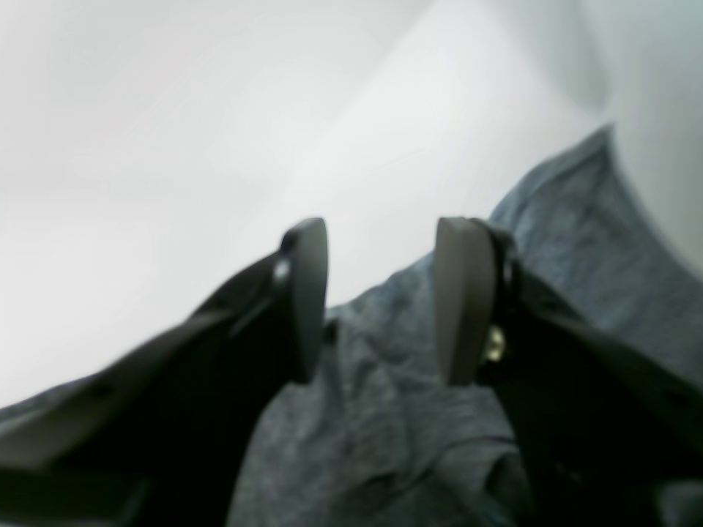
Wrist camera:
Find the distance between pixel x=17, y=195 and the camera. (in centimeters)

17.3 centimeters

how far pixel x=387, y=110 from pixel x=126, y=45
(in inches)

5.3 inches

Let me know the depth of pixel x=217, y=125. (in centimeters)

20.5 centimeters

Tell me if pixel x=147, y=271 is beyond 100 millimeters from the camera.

yes

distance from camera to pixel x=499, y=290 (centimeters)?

8.2 centimeters

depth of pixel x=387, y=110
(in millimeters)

234 millimeters

